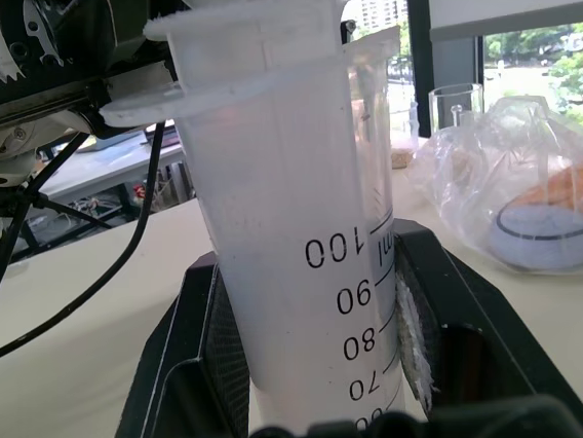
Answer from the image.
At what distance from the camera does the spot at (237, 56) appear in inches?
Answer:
2.4 inches
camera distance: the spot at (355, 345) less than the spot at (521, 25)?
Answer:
yes
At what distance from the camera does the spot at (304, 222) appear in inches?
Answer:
2.6 inches
